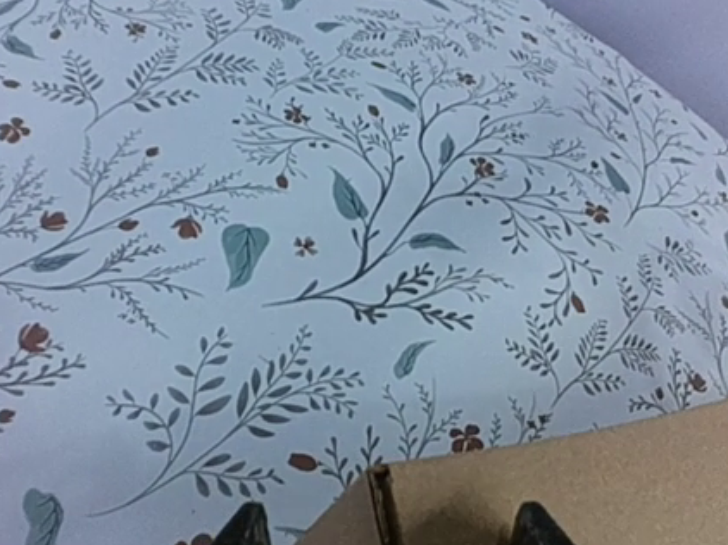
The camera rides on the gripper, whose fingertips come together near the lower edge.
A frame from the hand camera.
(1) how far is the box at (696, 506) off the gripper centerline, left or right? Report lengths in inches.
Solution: 2.6 in right
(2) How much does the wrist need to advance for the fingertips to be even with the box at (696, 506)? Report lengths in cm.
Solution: 1.0 cm
